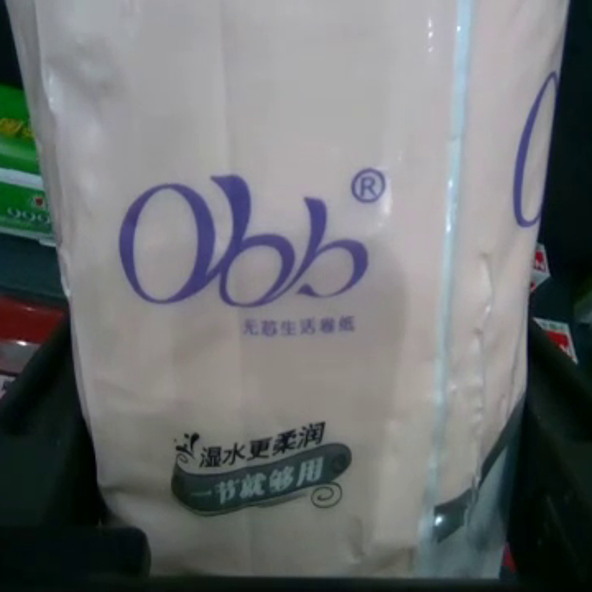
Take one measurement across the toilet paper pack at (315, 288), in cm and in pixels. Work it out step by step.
Physical size ≈ 6.9 cm
Opposite edges: (66, 288), (528, 288)
Apparent size = 528 - 66 = 462 px
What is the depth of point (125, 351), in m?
0.076
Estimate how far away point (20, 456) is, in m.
0.078
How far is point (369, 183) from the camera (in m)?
0.068
